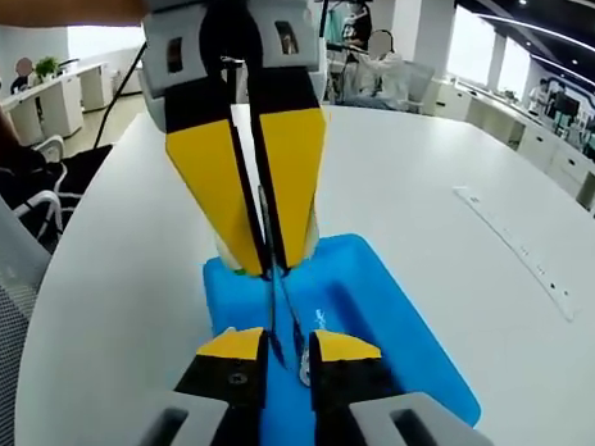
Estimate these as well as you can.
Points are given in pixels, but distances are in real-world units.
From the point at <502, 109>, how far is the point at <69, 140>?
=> I'd say 475.7 cm.
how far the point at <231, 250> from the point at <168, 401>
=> Just about 4.6 cm.
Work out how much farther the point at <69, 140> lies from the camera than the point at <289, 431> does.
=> Around 195.8 cm deeper.
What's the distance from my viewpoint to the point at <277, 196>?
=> It's roughly 7.7 cm from the lens.
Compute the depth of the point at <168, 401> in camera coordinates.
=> About 5.0 cm from the camera.
